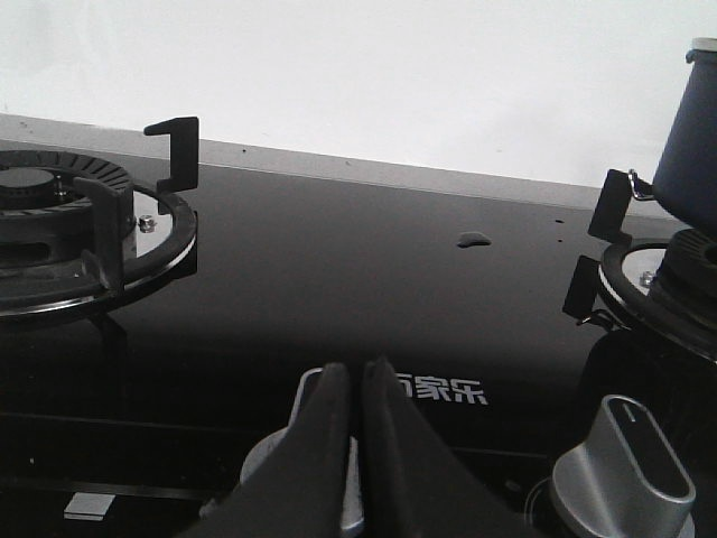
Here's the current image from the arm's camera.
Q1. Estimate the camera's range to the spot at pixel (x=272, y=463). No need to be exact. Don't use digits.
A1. six centimetres

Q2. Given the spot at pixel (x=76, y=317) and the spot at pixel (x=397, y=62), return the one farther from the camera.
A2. the spot at pixel (x=397, y=62)

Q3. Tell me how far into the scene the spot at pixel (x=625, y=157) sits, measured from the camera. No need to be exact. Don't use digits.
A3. fifty-seven centimetres

